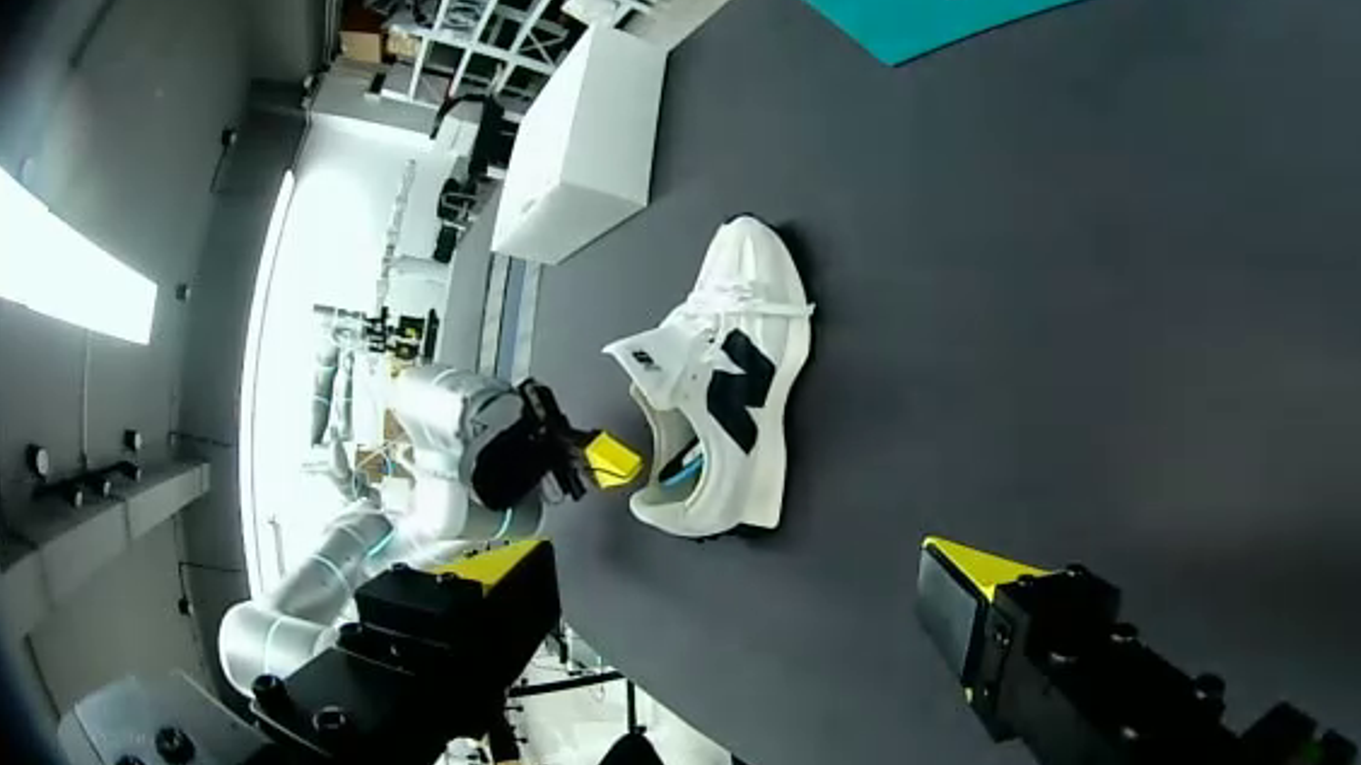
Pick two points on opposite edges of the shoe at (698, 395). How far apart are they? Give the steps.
Real span: about 27.5 cm
Edges: (674, 531), (729, 222)
Span in the image = sqrt((729 - 674)^2 + (531 - 222)^2) = 314 px
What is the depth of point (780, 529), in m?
0.437
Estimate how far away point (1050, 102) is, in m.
0.279
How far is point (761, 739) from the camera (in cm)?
41.3
